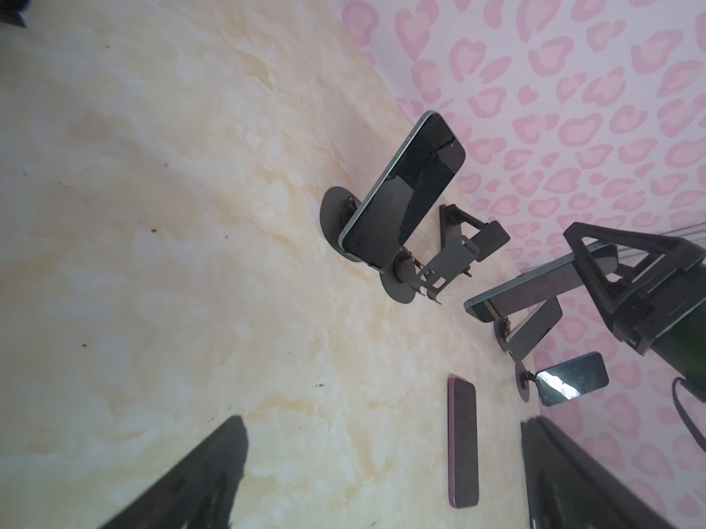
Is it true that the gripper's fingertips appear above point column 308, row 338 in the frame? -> No.
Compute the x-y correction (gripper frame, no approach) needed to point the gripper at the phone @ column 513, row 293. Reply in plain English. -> It's 0.13 m to the right and 0.07 m down.
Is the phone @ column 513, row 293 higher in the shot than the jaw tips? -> Yes.
